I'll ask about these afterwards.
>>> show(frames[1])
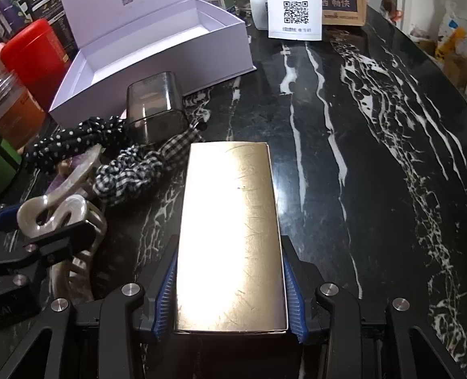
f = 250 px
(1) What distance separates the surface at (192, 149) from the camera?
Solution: 5.3 in
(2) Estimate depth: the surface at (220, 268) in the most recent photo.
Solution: 3.8 in
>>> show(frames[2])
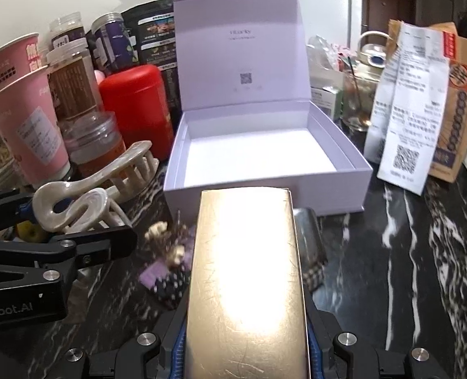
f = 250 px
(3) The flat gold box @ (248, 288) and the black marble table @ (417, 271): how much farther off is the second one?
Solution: 4.2 in
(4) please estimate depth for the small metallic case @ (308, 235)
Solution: 7.4 in
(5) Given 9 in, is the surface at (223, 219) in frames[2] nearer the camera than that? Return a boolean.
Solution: true
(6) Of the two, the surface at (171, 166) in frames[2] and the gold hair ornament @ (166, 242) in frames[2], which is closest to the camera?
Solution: the gold hair ornament @ (166, 242) in frames[2]
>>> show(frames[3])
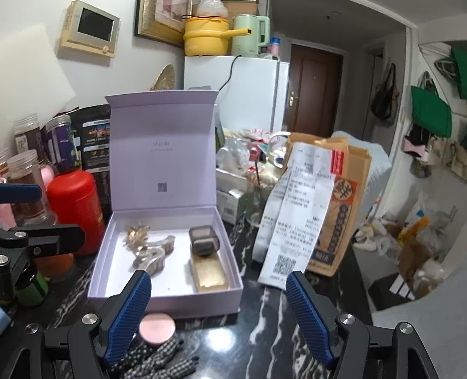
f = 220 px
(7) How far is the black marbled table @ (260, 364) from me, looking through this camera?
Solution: 8.9 in
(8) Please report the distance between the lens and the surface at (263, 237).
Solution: 14.9 in
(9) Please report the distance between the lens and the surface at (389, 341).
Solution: 2.2 in
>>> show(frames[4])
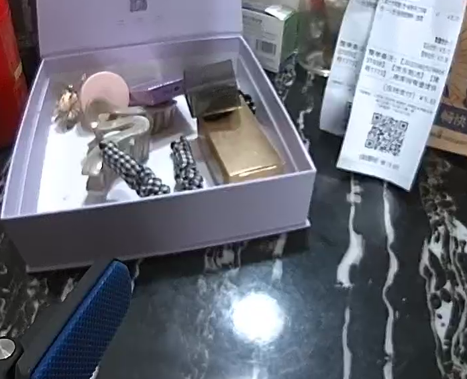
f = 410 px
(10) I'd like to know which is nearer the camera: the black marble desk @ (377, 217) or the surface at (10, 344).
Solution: the surface at (10, 344)
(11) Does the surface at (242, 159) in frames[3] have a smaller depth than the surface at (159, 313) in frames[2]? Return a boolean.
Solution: false
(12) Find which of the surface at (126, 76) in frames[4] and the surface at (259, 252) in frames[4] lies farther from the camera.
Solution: the surface at (126, 76) in frames[4]
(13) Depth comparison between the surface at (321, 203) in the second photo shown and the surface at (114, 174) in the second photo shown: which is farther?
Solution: the surface at (321, 203) in the second photo shown
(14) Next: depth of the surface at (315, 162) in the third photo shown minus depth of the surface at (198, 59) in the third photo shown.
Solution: -24.1 in
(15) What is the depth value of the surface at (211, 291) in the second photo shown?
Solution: 3.6 in
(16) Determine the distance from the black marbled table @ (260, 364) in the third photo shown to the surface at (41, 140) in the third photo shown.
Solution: 21.6 in
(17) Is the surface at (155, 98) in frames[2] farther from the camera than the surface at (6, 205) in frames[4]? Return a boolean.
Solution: true
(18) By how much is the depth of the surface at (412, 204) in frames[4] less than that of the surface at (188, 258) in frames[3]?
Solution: 2.4 in
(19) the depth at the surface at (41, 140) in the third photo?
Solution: 12.4 in
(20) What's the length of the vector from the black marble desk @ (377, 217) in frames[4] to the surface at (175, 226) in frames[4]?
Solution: 6.4 in
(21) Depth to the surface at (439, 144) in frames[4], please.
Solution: 14.7 in
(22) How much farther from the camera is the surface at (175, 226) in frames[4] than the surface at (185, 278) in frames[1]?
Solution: 7.4 in
